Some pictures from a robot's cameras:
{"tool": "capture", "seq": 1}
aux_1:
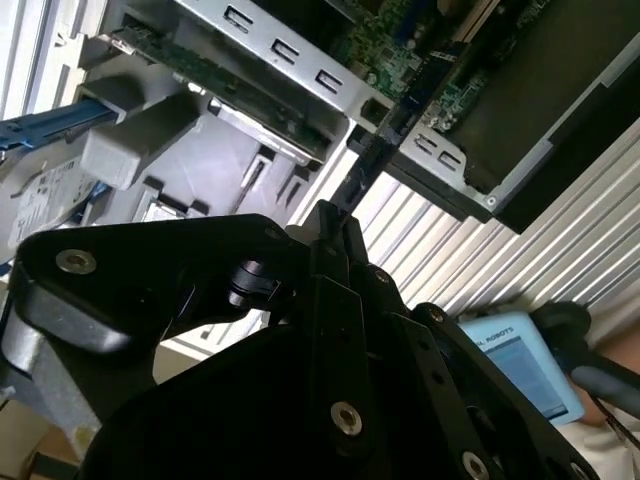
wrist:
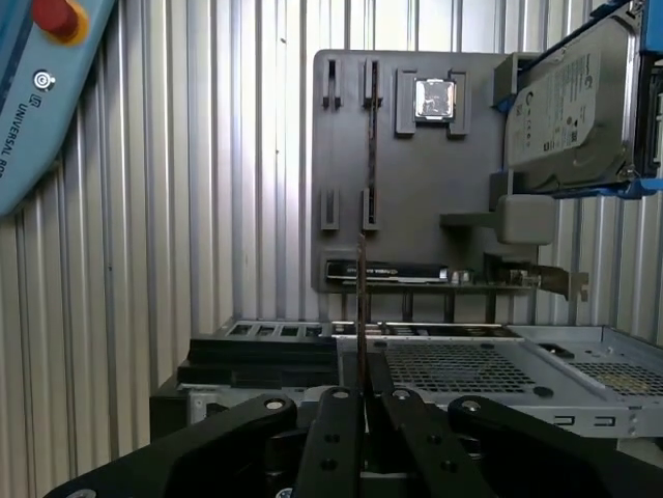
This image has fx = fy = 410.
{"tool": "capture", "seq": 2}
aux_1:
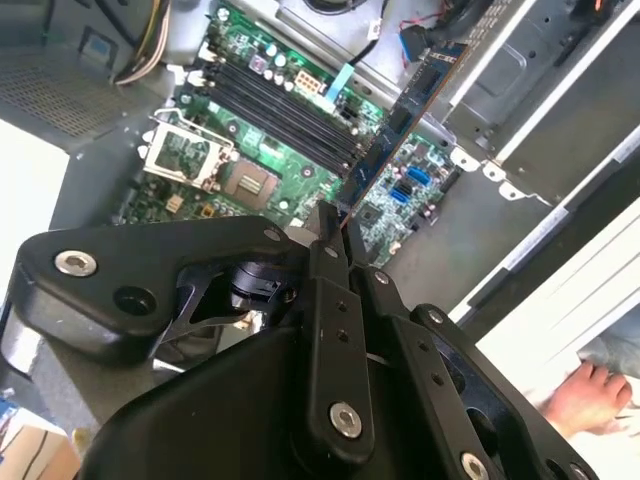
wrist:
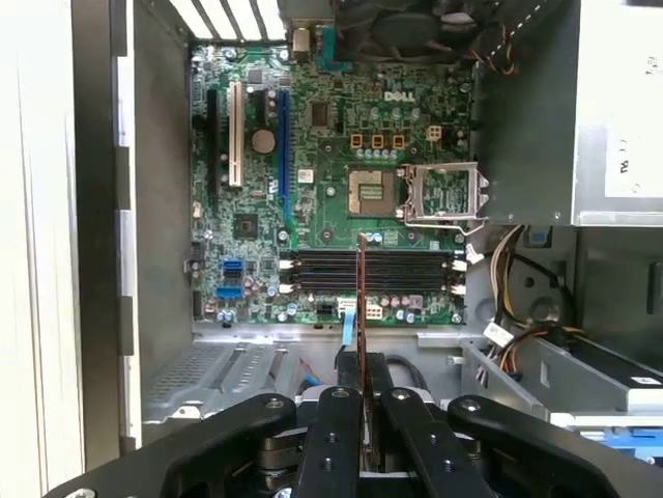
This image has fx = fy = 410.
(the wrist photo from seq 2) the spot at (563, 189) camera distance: 23 cm
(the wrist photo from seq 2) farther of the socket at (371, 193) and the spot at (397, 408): the socket at (371, 193)
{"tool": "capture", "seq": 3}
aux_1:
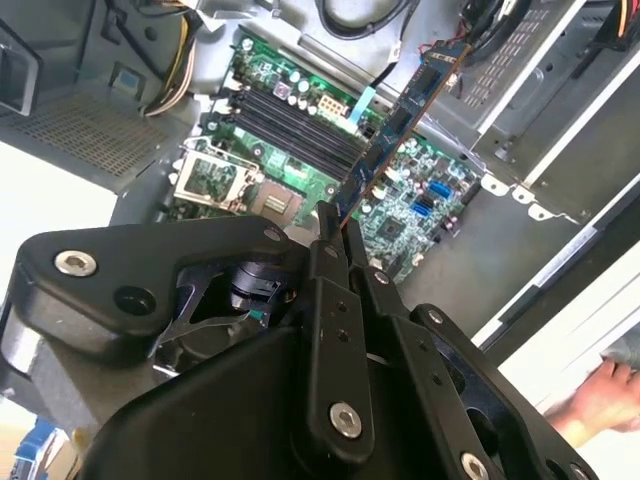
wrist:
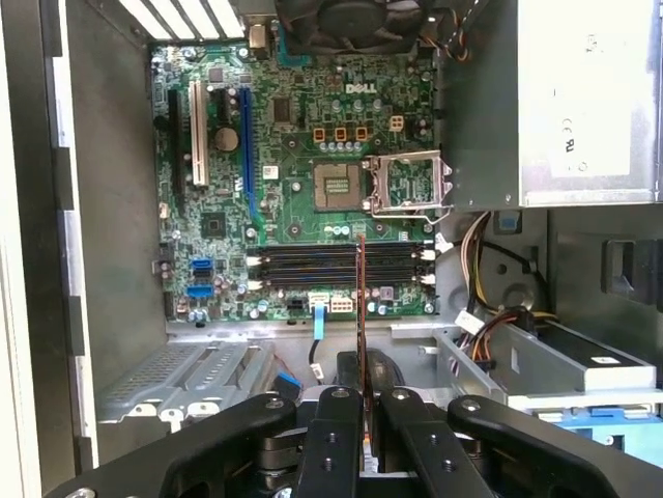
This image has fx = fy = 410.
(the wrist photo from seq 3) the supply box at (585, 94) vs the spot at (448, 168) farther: the spot at (448, 168)
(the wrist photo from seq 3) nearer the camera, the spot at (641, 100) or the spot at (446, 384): the spot at (641, 100)
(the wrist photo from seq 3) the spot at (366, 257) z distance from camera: 36 cm
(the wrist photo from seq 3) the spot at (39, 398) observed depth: 21 cm
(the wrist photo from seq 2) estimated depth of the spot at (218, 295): 36 cm
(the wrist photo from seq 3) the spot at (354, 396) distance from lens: 12 cm
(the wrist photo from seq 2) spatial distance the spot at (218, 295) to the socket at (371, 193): 16 cm
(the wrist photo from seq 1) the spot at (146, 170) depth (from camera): 37 cm
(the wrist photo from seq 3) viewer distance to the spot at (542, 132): 22 cm
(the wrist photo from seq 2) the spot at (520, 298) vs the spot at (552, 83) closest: the spot at (552, 83)
